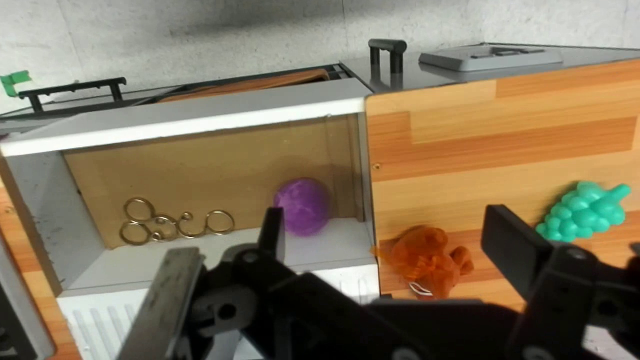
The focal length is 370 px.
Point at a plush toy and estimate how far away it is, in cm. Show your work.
Location: (424, 260)
Opposite edges: (399, 234), (455, 285)
Size in pixels = √((455 - 399)² + (285 - 234)²) = 76 px
True size ≈ 6.6 cm
Depth = focal length · true size / size in pixels = 370 · 6.6 / 76 = 32.1 cm
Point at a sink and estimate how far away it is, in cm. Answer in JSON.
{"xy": [200, 125], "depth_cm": 32.7}
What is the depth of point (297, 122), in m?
0.41
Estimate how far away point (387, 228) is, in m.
0.35
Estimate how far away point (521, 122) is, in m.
0.31
